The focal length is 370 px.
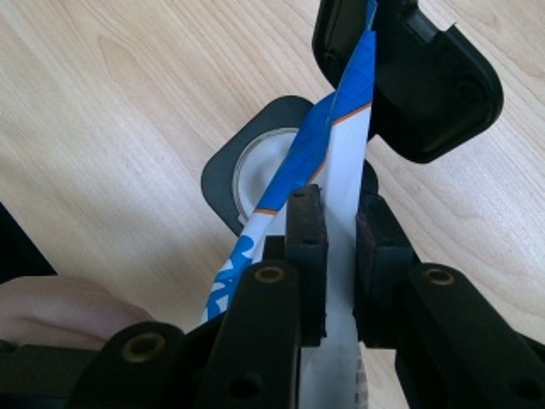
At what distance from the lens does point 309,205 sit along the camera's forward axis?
9.4 cm

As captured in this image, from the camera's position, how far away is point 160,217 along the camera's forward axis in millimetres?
280

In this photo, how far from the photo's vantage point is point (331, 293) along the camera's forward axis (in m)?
0.09

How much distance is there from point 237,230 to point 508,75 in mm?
217

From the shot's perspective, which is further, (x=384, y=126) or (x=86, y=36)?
(x=86, y=36)

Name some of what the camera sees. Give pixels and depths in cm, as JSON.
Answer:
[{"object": "round container", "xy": [252, 176], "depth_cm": 18.9}]

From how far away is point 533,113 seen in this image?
24.3cm

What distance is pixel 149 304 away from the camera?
28.1 centimetres

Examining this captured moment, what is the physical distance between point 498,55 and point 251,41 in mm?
175

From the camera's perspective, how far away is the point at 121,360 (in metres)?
0.06

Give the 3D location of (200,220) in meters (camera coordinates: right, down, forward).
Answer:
(-0.052, 0.012, 0.276)

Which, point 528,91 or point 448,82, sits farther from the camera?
point 528,91

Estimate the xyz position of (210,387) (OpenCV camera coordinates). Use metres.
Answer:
(-0.008, 0.024, 0.050)

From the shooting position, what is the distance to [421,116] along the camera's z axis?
13.0cm

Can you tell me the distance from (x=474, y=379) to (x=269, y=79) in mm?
250

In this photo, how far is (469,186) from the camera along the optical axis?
24.9 cm

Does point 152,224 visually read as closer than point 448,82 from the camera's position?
No

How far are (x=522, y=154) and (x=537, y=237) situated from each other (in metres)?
0.06
